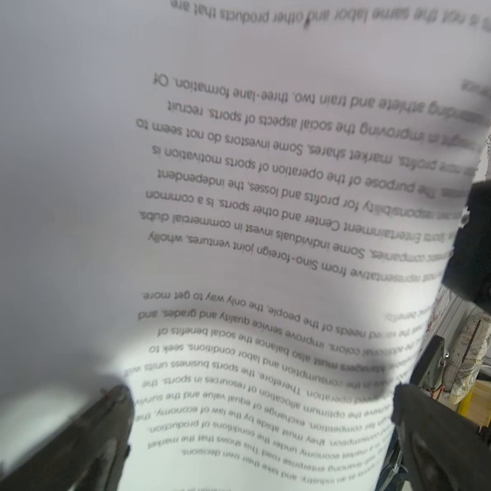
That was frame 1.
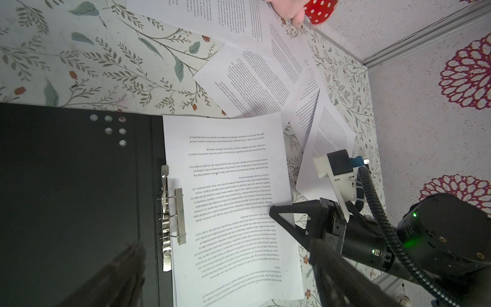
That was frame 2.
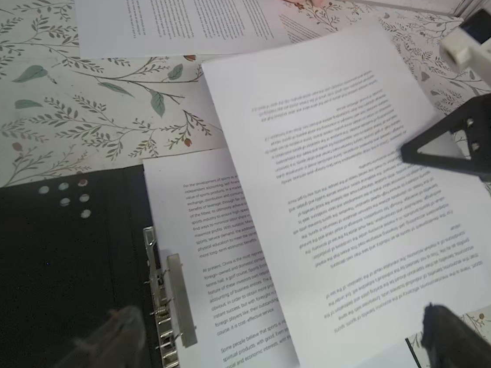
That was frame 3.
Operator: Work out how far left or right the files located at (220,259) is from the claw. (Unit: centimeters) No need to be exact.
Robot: 6 left
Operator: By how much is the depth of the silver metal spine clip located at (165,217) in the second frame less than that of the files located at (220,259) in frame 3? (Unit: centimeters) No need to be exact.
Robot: 4
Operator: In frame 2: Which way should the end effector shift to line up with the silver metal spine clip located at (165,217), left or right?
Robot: left
